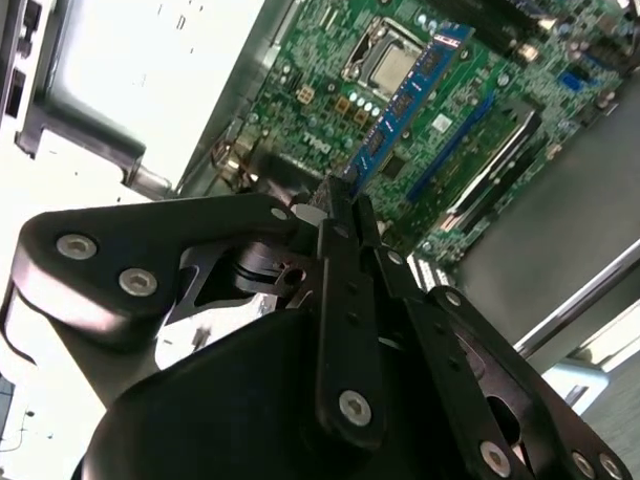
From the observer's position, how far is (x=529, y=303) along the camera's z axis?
31.3 cm

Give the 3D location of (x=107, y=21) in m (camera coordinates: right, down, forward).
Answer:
(-0.099, -0.102, 0.189)

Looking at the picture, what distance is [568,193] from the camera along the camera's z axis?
330mm

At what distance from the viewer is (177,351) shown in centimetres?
50.2

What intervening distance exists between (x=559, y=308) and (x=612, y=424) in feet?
7.237

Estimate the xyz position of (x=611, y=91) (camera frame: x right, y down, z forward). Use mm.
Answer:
(226, -116, 322)

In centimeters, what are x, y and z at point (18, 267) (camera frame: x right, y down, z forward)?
(-5.2, 0.5, 7.0)

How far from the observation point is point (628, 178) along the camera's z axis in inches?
11.22

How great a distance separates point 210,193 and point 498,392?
239 millimetres

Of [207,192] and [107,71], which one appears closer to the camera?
[107,71]

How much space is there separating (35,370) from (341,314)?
61mm

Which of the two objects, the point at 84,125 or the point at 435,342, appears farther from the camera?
the point at 84,125

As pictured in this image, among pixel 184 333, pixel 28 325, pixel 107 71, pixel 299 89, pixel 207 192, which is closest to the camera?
pixel 28 325

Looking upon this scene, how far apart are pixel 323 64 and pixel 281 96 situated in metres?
0.043

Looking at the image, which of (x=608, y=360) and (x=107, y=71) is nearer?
(x=107, y=71)

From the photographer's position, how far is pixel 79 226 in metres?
0.078

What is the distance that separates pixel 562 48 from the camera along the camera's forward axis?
1.038ft

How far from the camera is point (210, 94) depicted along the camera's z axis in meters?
0.206

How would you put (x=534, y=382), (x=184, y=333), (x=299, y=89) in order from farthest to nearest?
1. (x=184, y=333)
2. (x=299, y=89)
3. (x=534, y=382)

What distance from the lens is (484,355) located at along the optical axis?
108 millimetres

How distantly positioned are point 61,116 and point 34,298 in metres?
0.176

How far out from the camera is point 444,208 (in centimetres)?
31.3

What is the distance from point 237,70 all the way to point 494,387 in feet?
0.641
